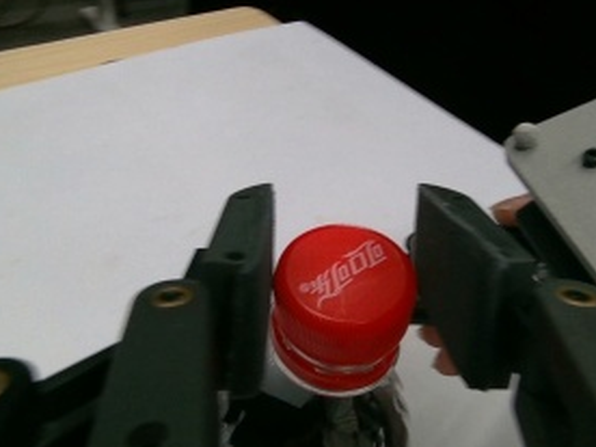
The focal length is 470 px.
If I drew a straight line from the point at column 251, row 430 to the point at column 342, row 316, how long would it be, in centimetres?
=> 5.7
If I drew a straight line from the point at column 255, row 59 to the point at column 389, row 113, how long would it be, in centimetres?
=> 16.1
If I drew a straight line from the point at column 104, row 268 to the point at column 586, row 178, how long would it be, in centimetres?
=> 28.1
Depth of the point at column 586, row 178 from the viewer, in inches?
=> 4.2
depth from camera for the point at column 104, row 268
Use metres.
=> 0.307
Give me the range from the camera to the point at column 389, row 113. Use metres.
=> 0.501
